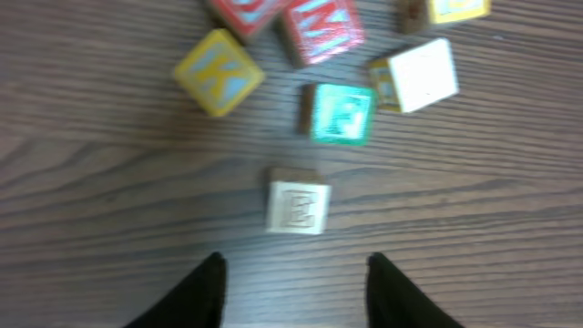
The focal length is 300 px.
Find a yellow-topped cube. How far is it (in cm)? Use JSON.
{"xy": [219, 76], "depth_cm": 13.7}
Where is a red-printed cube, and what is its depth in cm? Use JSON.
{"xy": [322, 25], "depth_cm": 13.6}
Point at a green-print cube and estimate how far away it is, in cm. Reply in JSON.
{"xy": [342, 103], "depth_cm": 14.7}
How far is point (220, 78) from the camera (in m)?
0.138
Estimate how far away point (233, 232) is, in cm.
18.9
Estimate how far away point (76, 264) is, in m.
0.181
